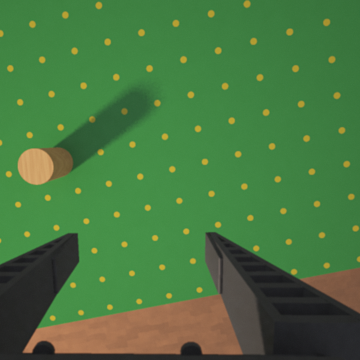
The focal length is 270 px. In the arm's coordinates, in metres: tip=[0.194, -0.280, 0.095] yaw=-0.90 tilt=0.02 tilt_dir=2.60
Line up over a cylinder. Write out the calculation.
Cylinder: pixel (45, 164)
Going straight down, the gripper lands at: (151, 193)
Error right in the image ≈ -0.100 m
Error up in the image ≈ 0.040 m
Image right, in the arm's axes = (cos(yaw), sin(yaw)) = (cos(-0.90), sin(-0.90)) = (0.622, -0.783)
Image up, in the arm's axes = (-sin(yaw), cos(yaw)) = (0.783, 0.622)
Move = error right × image right + error up × image up = -0.100 × (0.622, -0.783) + 0.040 × (0.783, 0.622) = (-0.031, 0.103) m
New position = tip + move = (0.194, -0.280) + (-0.031, 0.103) = (0.163, -0.177) m
Distance to move = √((-0.031)² + 0.103²) = 0.108 m
Lined up to begin with (within 0.02 m)? 0.108 ≥ 0.02, so no
